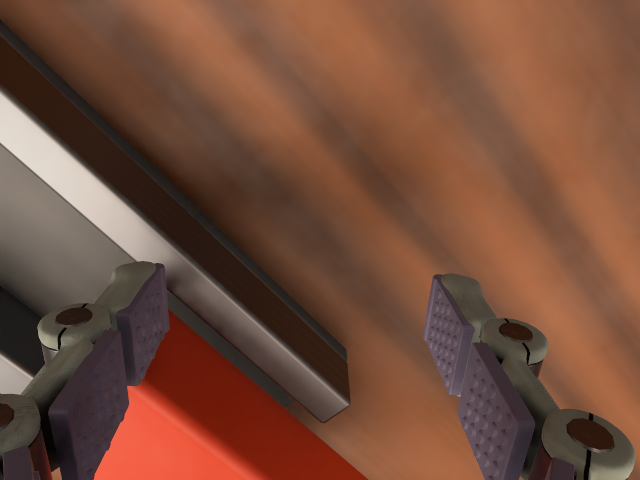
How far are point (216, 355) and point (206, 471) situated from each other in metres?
0.039

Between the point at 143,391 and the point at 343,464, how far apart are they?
94 millimetres

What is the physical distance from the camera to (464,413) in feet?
0.388

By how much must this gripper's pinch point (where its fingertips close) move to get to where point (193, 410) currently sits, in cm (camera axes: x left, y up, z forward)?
(3.2, -2.8, 1.0)

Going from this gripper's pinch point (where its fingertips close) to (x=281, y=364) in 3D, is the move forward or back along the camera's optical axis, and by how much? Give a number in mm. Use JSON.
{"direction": "forward", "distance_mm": 48}

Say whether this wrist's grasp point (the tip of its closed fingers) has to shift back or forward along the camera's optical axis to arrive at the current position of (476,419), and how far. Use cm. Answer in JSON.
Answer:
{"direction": "back", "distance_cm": 2.8}

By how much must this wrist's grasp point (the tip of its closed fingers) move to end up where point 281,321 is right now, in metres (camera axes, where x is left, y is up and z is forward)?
(0.009, -0.009, 0.055)

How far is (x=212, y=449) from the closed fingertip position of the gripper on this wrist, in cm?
4.9

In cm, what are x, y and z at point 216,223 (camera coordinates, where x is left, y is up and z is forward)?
(4.3, 0.7, 20.5)

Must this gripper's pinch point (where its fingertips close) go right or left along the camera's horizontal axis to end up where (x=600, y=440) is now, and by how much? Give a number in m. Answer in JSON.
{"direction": "right", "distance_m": 0.055}

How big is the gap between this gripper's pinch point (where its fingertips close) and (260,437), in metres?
0.053

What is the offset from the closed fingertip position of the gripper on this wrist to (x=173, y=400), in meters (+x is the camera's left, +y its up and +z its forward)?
(0.037, -0.024, 0.007)

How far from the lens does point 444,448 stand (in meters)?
0.253

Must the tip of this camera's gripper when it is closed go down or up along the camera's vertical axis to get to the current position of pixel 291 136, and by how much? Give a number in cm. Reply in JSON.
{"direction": "up", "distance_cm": 6.3}

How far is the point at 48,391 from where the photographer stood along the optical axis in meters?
0.094

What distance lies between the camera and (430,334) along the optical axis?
14.5cm

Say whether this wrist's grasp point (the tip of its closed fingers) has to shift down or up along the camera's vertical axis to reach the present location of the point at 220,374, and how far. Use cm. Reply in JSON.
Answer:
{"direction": "down", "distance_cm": 2.4}

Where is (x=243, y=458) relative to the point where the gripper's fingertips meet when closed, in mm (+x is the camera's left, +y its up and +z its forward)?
(18, -45, 15)

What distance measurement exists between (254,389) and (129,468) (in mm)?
48

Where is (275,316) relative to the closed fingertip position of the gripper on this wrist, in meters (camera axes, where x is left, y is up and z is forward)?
(0.011, -0.007, 0.054)
